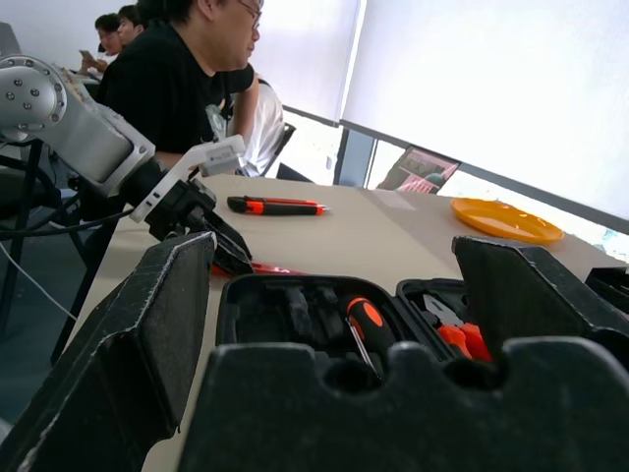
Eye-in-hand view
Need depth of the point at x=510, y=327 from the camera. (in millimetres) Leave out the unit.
78
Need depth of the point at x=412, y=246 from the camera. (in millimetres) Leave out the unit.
537
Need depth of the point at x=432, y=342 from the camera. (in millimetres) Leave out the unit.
282
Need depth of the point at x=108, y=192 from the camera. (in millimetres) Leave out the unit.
319
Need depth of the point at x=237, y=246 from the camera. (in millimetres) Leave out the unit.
366
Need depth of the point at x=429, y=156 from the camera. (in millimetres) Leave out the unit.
1088
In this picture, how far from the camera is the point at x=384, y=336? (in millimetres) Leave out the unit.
283
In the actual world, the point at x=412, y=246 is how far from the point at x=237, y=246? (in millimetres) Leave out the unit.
270
